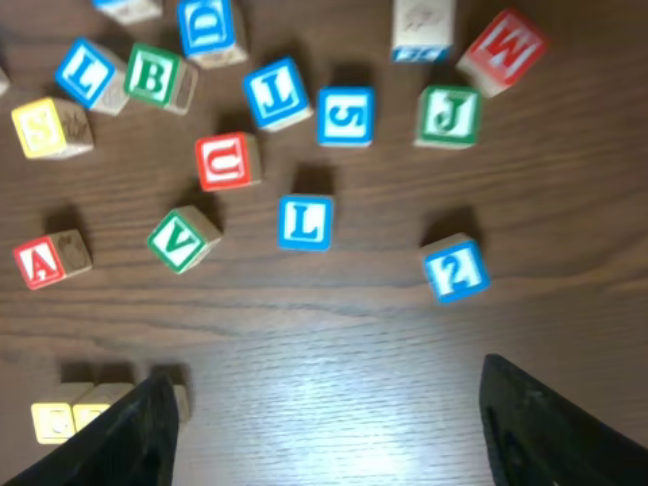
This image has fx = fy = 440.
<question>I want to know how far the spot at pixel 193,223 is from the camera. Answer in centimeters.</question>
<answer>About 27.0 cm</answer>
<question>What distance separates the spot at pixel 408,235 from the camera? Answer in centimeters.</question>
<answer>About 28.2 cm</answer>
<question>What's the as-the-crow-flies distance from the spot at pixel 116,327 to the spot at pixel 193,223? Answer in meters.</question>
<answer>About 0.110 m</answer>
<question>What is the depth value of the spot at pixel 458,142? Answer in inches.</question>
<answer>About 9.5 in</answer>
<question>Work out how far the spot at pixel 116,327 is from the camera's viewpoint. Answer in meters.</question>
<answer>About 0.313 m</answer>
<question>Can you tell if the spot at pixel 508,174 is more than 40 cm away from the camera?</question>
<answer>No</answer>
